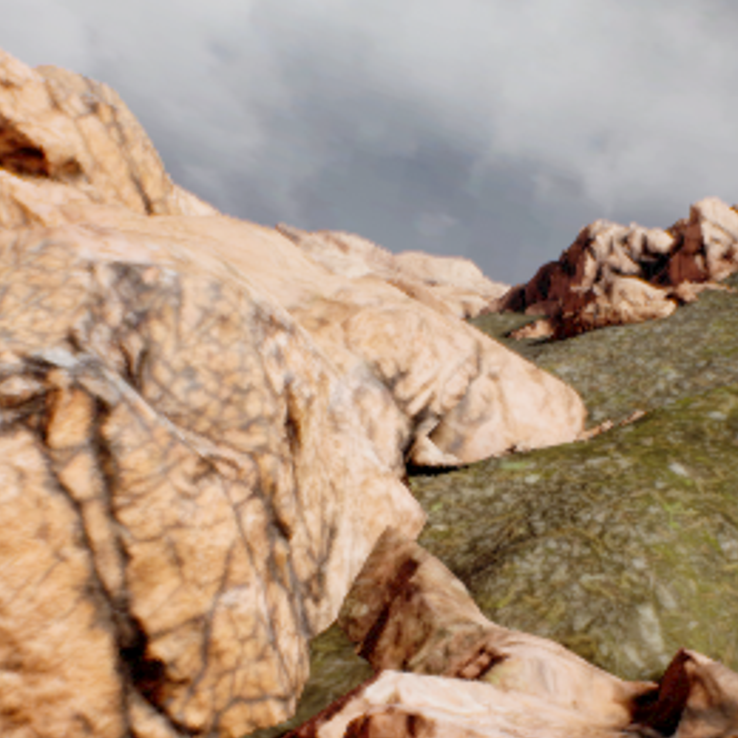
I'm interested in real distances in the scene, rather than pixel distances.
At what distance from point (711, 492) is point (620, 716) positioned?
1752cm

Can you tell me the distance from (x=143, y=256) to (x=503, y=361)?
25.3m

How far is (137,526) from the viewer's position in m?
25.8

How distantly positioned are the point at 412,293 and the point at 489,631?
80.7 feet

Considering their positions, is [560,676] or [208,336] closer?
[560,676]

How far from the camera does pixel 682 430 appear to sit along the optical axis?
46913 millimetres

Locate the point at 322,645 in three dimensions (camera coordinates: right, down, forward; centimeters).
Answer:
(-163, 1031, 3293)

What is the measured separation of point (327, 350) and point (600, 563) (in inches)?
620

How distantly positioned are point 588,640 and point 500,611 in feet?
11.7

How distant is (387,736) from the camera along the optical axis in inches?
701

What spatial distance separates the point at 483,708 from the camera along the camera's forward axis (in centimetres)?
2412

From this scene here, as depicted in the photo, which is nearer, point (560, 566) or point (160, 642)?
point (160, 642)

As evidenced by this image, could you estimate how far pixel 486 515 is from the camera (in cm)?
4029

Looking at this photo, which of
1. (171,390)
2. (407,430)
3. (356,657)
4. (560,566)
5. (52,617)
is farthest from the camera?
(407,430)

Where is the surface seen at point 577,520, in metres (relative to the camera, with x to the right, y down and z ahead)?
(9.03, 6.62, 37.68)

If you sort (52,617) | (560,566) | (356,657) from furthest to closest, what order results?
(560,566), (356,657), (52,617)

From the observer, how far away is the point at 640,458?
4343 cm

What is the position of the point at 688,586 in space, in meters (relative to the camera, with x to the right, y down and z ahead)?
(12.60, 8.59, 33.60)

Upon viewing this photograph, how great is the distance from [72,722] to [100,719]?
0.75 m

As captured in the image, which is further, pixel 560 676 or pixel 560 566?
pixel 560 566

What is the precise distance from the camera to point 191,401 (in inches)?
1133

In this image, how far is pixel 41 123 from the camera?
49542 mm

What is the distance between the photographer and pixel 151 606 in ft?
85.4
